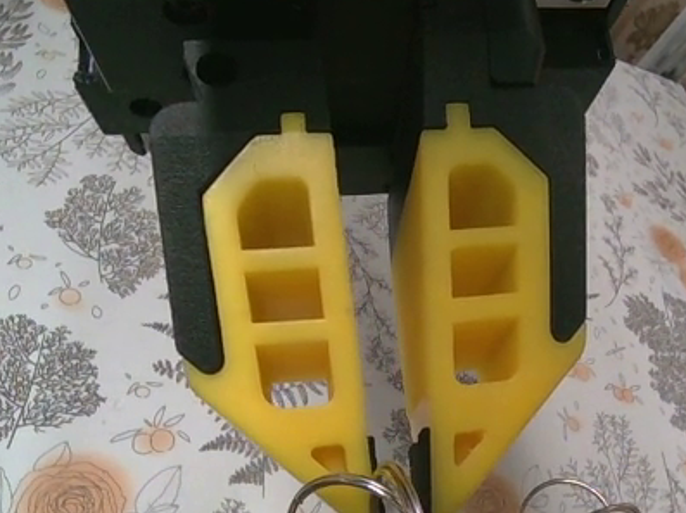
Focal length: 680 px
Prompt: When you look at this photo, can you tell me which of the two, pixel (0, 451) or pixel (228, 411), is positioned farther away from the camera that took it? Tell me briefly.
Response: Farther: pixel (0, 451)

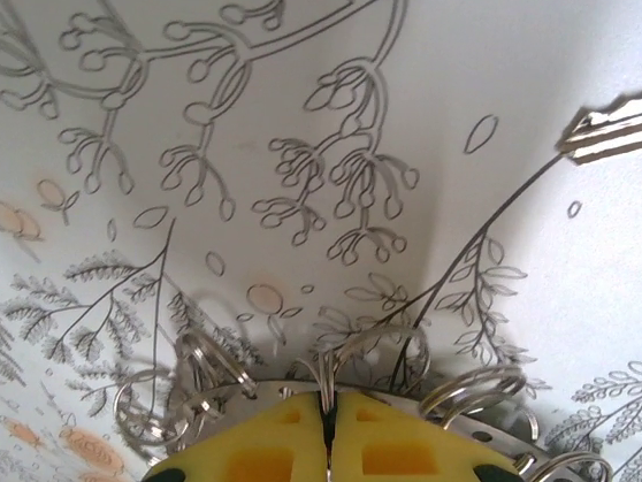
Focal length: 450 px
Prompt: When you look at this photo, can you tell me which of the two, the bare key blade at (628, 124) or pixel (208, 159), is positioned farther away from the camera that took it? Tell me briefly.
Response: Farther: pixel (208, 159)

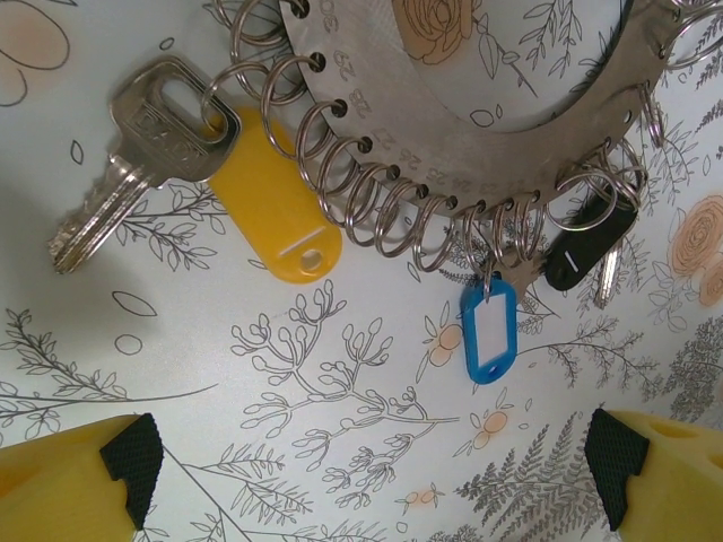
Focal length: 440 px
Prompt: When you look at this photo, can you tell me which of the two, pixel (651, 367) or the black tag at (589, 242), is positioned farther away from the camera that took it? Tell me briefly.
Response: Farther: pixel (651, 367)

